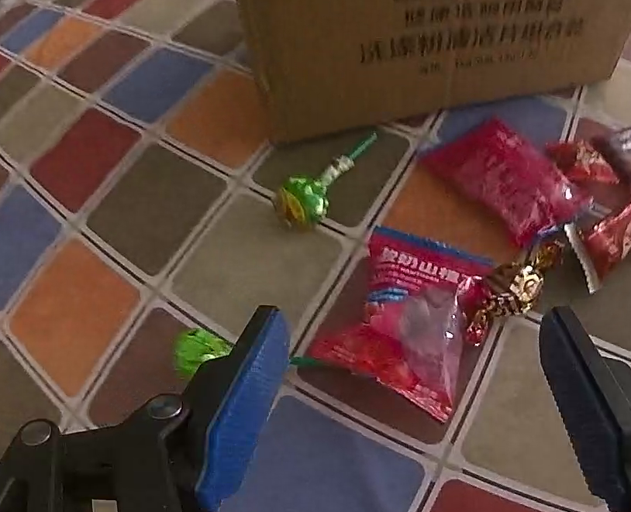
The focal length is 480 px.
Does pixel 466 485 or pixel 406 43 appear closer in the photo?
pixel 466 485

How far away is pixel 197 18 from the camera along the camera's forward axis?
0.348 meters

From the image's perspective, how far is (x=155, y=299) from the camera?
0.227 m

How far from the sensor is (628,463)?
0.058 m

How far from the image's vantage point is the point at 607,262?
7.49 inches

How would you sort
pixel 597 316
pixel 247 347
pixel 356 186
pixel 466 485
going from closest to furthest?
pixel 247 347 → pixel 466 485 → pixel 597 316 → pixel 356 186

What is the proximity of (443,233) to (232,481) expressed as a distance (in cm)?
17.8

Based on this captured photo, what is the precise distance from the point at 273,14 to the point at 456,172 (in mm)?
118

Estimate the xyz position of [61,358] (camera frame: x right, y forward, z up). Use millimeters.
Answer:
(-132, 217, -55)

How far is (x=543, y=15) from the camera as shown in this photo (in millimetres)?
204

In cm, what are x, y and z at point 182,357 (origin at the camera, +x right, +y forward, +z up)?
(-5.4, 18.5, -4.1)

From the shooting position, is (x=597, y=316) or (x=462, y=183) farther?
(x=462, y=183)

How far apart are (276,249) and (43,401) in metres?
0.147

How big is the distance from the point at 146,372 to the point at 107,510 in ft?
0.229

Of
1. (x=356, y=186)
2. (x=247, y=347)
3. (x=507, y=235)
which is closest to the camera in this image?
(x=247, y=347)

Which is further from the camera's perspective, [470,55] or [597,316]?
[470,55]

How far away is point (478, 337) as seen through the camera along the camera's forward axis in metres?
0.189

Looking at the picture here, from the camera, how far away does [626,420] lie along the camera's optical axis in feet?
0.210

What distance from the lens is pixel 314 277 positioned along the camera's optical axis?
0.223 meters

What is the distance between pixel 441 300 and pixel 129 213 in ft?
0.574

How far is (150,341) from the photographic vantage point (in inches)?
8.53

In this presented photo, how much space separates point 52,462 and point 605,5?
29.9 cm

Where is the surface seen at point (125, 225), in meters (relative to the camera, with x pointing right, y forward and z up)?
(-0.106, 0.251, 0.014)
